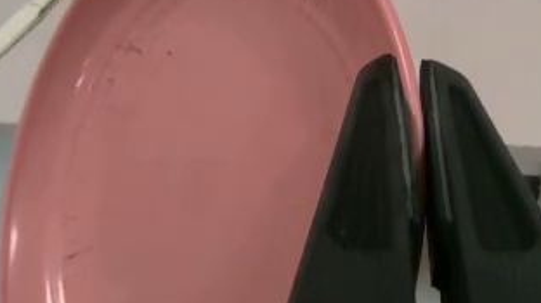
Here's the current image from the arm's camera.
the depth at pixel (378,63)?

Approximately 105 mm

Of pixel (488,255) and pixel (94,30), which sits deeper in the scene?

Pixel (94,30)

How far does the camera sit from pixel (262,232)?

Approximately 152 mm

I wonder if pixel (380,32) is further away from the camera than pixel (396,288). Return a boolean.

True

